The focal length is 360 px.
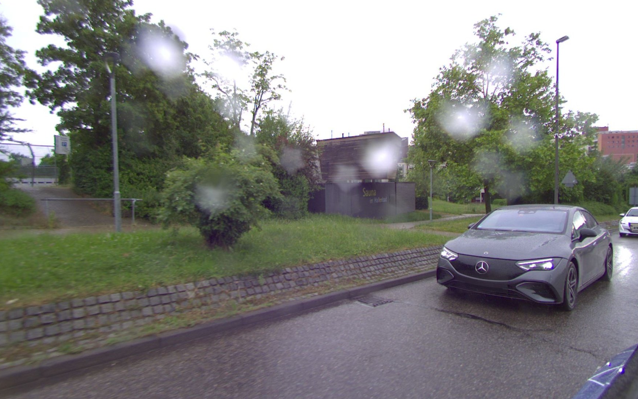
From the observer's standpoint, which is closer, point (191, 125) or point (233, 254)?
point (233, 254)

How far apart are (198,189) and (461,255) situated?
4.39m

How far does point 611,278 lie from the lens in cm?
745

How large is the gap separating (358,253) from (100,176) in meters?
12.1

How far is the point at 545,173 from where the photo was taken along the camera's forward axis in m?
22.3

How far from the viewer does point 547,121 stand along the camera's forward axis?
2641cm

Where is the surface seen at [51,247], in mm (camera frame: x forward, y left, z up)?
(5015, 3781, -647)

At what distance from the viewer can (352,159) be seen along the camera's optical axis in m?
31.3

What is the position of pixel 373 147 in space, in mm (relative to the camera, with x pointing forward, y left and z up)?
(30109, -4459, 4167)

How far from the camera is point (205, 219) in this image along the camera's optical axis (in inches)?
232

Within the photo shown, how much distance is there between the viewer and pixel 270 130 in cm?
2410

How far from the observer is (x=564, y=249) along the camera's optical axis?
17.4 feet

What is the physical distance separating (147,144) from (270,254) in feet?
39.6

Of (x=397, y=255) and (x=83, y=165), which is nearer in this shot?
(x=397, y=255)

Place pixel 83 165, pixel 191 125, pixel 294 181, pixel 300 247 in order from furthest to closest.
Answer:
pixel 294 181 > pixel 191 125 > pixel 83 165 > pixel 300 247

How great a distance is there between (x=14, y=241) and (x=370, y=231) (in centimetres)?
735

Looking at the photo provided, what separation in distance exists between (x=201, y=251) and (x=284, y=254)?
1417 millimetres

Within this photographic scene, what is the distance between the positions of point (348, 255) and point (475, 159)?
23747mm

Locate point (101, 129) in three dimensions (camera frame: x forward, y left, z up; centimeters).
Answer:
(1574, 959, 297)

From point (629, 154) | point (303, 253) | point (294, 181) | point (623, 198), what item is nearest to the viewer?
point (303, 253)

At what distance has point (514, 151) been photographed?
22669 millimetres

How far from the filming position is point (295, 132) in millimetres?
22588

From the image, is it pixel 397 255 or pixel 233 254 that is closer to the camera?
pixel 233 254
